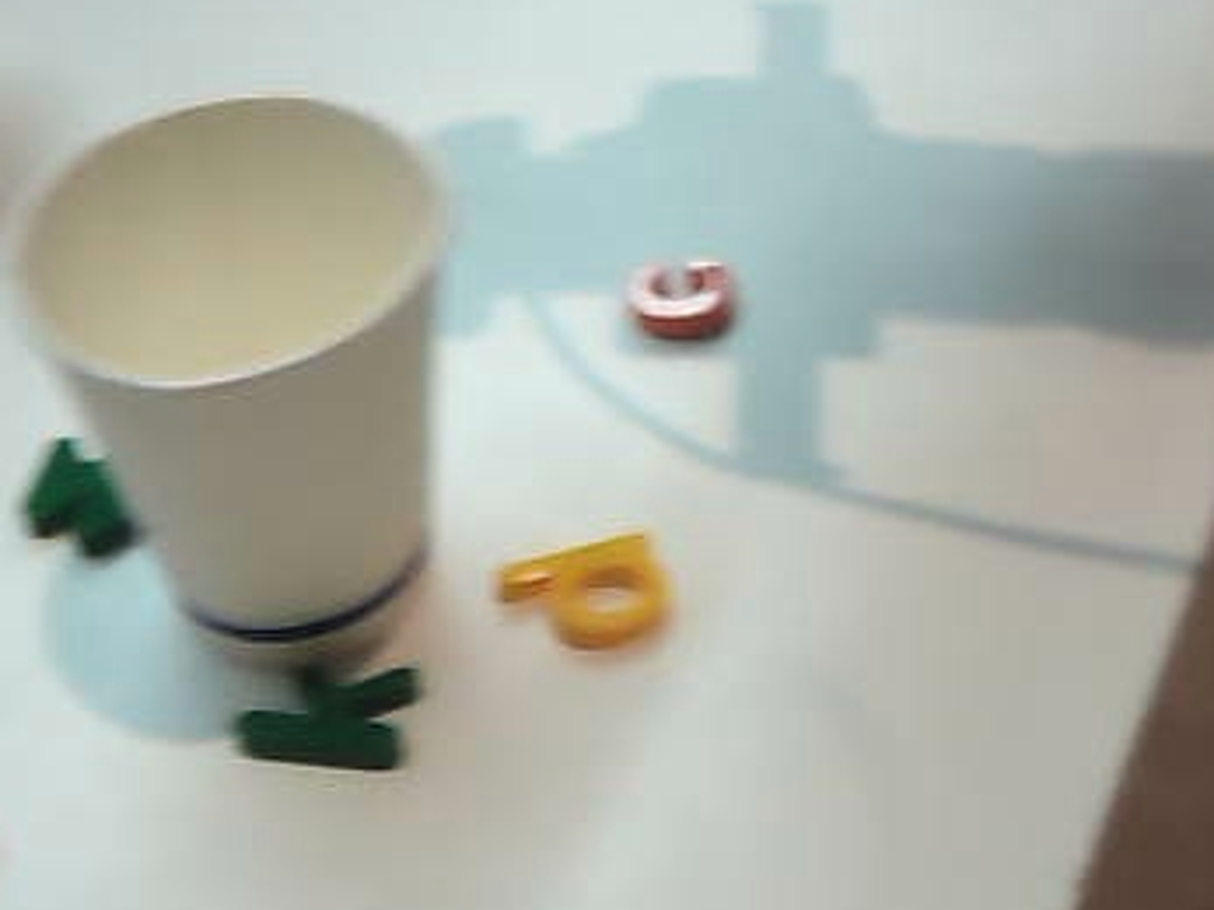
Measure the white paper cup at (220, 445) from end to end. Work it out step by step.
Actual size ≈ 9.7 cm
Edge pixels: (208, 634), (244, 100)
Apparent size = √((244 - 208)² + (634 - 100)²) = 535 px
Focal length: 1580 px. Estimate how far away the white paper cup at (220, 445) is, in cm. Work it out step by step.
Distance = focal length × actual size / apparent size = 1580 × 9.7 / 535 = 28.6 cm
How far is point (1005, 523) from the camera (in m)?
0.32
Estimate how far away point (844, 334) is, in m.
0.36
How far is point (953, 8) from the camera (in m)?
0.44
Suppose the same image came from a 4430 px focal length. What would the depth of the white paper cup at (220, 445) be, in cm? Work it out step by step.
Distance = focal length × actual size / apparent size = 4430 × 9.7 / 535 = 80.3 cm
